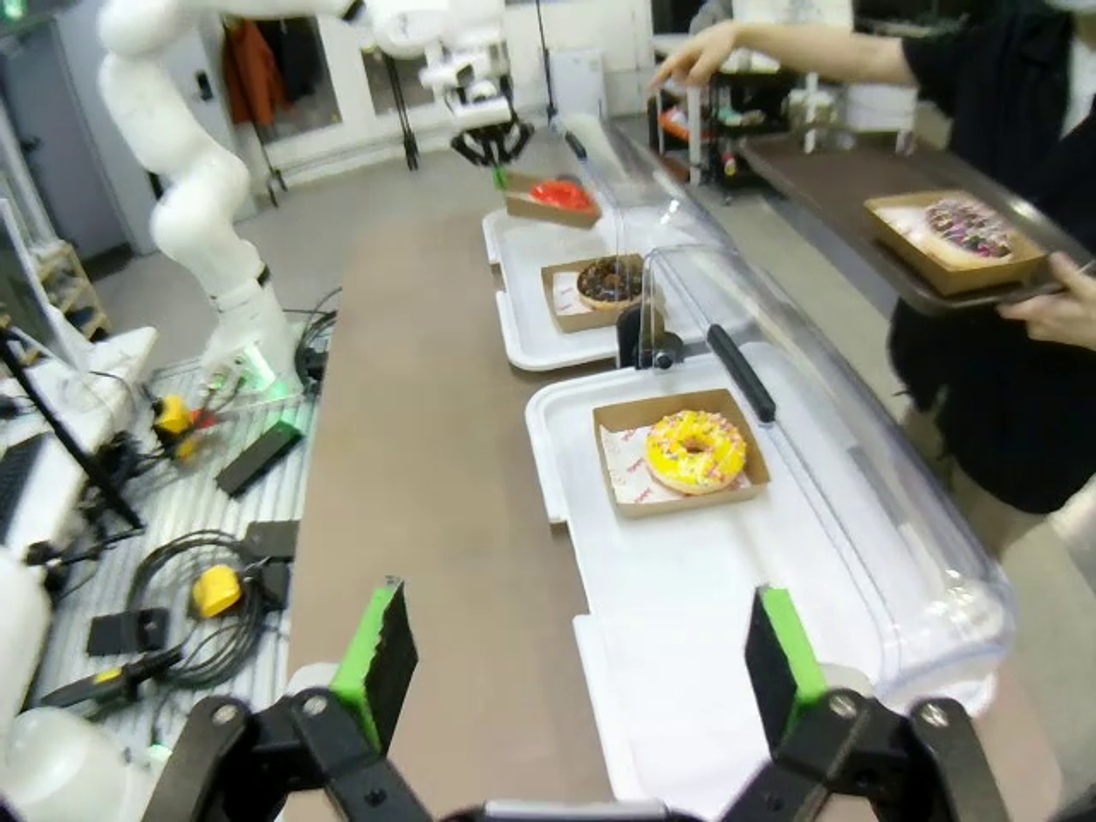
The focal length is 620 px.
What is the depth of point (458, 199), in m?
3.32
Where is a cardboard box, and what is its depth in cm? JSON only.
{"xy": [644, 411], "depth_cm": 62.1}
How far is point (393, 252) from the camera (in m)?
1.02
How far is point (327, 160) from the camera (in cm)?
396.3
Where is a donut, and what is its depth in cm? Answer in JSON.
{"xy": [694, 454], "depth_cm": 56.1}
